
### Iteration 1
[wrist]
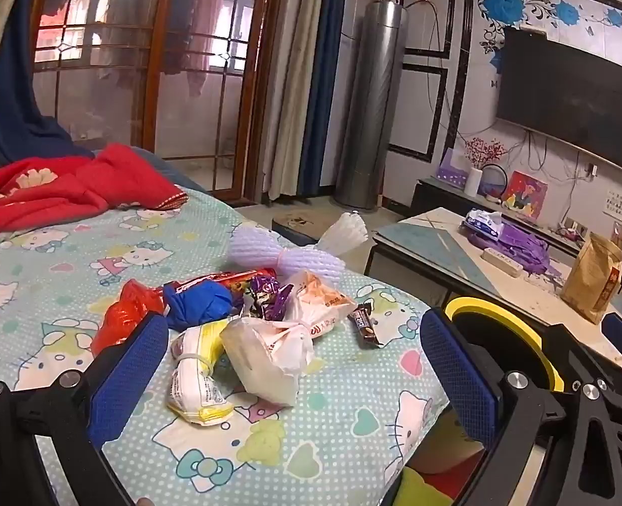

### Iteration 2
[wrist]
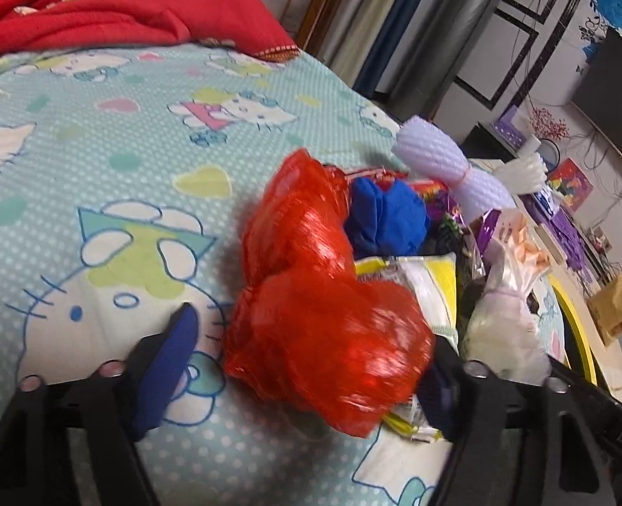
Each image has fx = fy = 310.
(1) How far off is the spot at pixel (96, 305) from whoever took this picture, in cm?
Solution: 10.4 cm
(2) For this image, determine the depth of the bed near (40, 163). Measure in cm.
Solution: 12.9 cm
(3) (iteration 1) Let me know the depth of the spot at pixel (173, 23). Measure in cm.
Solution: 136.0 cm
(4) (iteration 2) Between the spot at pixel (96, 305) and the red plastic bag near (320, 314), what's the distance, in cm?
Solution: 9.4 cm
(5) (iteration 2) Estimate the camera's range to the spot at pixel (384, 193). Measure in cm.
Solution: 17.9 cm
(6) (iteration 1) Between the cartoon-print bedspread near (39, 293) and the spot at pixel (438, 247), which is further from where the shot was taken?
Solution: the spot at pixel (438, 247)
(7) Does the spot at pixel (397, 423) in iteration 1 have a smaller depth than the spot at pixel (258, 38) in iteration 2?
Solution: yes
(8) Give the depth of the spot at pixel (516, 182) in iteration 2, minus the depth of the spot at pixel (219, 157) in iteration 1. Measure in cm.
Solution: -184.3 cm
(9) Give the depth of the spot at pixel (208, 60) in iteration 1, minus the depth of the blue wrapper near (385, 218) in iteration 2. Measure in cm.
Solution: 149.8 cm
